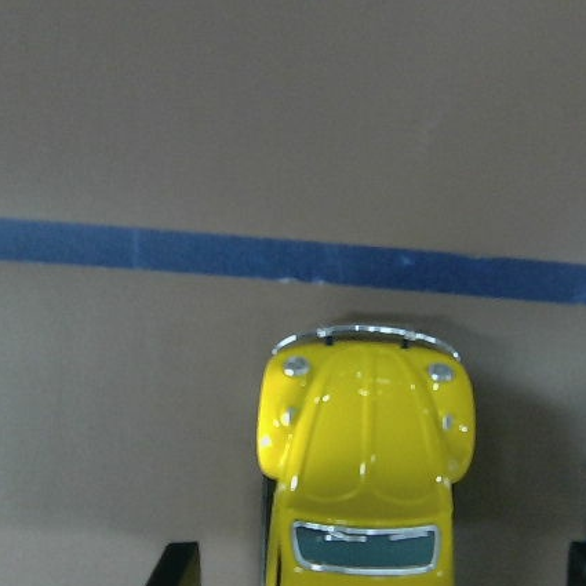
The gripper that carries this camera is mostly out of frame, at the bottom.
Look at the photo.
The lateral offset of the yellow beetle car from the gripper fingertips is 0.5 cm left.
